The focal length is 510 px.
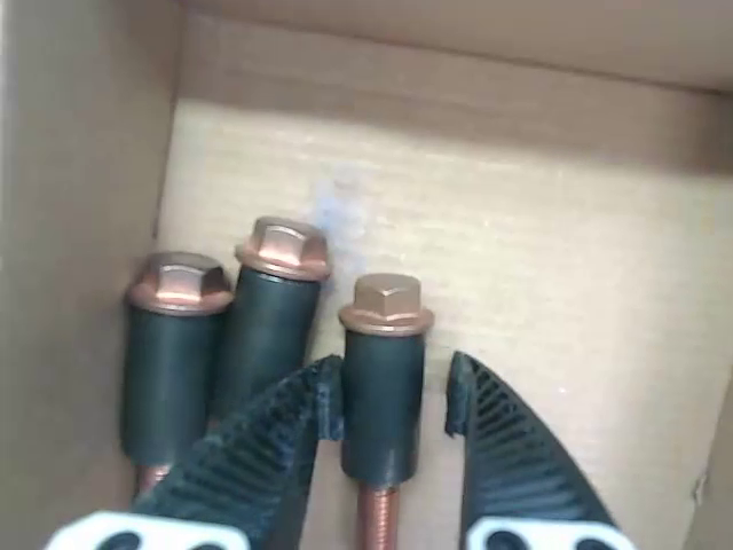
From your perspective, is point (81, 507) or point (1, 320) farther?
point (81, 507)

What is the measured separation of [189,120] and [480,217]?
0.220 ft

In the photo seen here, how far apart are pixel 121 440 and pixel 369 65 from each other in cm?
9.5

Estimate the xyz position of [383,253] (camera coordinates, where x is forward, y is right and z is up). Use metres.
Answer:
(0.118, 0.001, 0.005)

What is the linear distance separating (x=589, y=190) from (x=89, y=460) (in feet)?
0.38

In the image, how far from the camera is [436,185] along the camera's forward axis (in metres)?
0.12

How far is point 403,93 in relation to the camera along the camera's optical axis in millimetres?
112

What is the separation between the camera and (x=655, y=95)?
0.11 metres

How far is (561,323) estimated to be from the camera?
12.2cm

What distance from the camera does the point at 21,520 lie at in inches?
3.07

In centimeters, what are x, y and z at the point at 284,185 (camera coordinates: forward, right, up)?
(11.5, -2.1, 2.0)

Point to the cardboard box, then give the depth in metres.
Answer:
(551,264), 0.120 metres

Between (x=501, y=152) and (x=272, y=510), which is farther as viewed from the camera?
(x=501, y=152)

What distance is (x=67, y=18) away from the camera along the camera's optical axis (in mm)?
69

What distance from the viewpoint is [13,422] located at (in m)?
0.07

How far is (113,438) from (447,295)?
77 mm

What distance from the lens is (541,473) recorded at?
0.290ft

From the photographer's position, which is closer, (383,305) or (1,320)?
(1,320)
